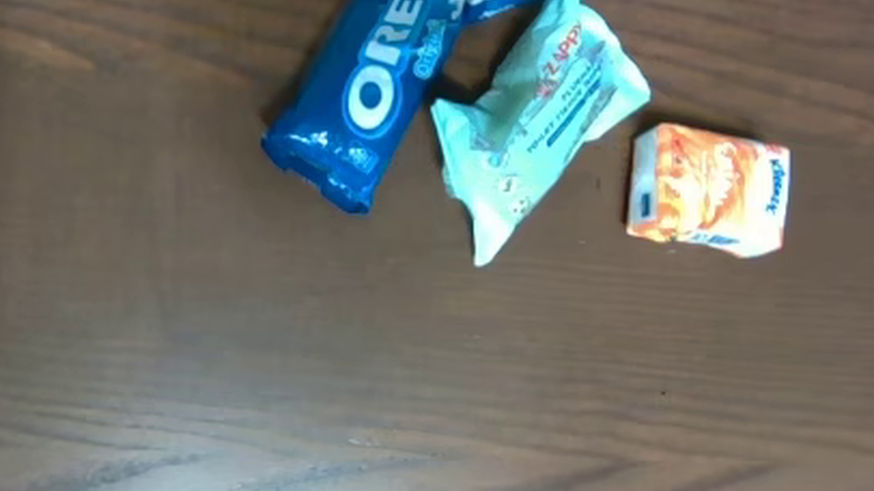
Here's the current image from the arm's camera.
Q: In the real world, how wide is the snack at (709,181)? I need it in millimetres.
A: 75 millimetres
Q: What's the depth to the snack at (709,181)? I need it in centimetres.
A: 34.5 centimetres
